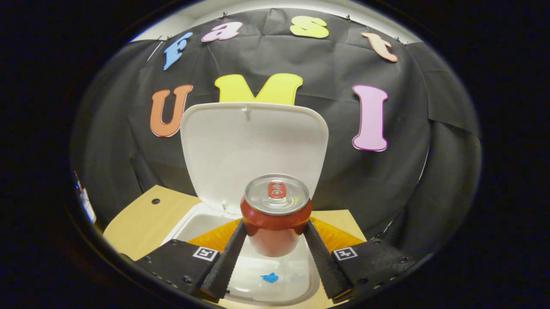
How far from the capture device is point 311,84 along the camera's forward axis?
43.5 centimetres

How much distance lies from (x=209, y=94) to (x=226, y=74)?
0.122 meters

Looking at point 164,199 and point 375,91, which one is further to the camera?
point 164,199

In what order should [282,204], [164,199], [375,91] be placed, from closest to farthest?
1. [282,204]
2. [375,91]
3. [164,199]

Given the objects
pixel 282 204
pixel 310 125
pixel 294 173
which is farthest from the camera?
pixel 294 173

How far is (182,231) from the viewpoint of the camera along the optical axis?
14.2 cm

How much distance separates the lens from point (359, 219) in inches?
23.75

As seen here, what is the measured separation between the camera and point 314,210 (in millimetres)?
609

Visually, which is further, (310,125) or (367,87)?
(367,87)

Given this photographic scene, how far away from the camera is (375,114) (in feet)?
1.344

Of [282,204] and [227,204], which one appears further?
[227,204]

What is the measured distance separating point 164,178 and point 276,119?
0.842 metres

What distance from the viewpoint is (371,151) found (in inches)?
18.58

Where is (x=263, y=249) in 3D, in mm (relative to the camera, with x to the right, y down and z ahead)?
(-14, 109, 115)

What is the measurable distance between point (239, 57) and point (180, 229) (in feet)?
2.191

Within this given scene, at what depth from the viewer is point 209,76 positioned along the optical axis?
1.446 ft

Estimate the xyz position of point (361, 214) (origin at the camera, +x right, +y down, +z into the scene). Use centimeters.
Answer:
(46.7, 35.2, 59.3)

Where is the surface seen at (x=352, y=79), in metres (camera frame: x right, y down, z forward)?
(0.307, -0.366, 0.401)

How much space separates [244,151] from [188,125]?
0.086 metres

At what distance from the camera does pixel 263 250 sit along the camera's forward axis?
0.117m

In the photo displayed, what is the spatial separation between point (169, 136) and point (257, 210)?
0.695 m

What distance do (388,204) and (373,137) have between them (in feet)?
1.567

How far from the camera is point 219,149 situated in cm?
16.6
